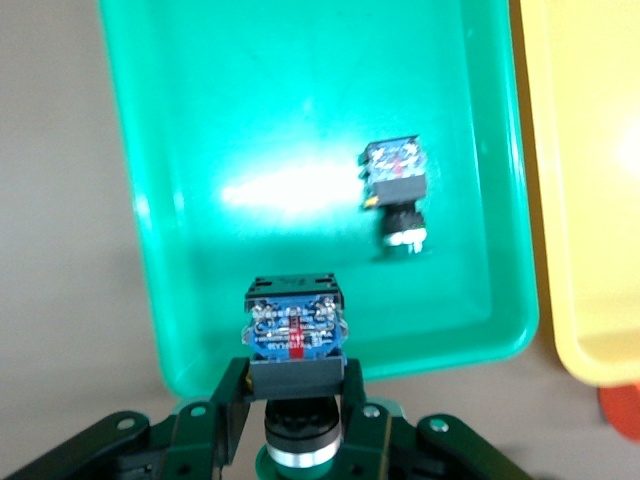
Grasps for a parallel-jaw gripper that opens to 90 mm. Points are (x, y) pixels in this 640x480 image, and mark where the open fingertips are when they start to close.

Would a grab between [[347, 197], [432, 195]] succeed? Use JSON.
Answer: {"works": true}

